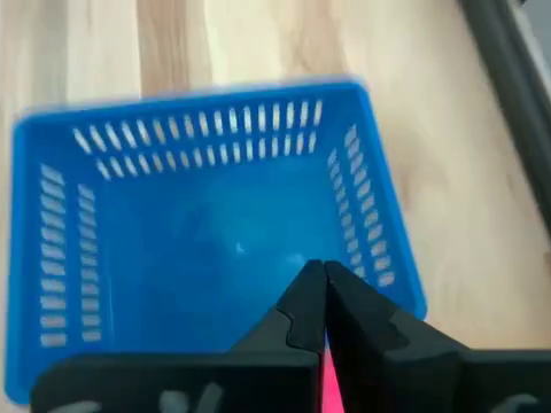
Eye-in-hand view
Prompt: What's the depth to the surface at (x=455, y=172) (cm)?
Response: 22.3 cm

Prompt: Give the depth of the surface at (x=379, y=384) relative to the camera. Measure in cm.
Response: 5.9 cm

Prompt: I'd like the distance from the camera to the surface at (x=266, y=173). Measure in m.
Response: 0.210 m

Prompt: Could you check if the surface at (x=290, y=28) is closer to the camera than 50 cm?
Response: yep

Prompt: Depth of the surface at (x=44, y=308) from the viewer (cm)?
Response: 14.6 cm

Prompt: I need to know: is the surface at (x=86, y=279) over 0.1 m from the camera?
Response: yep

